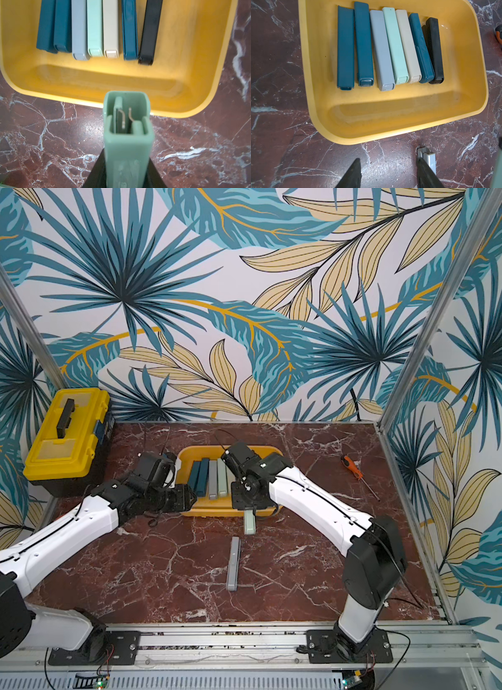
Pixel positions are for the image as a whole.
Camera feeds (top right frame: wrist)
Does the hand's line of travel pass the storage box at (x=385, y=116) at a distance of 2 cm or less? Write 1 for yes and 0 for no.
0
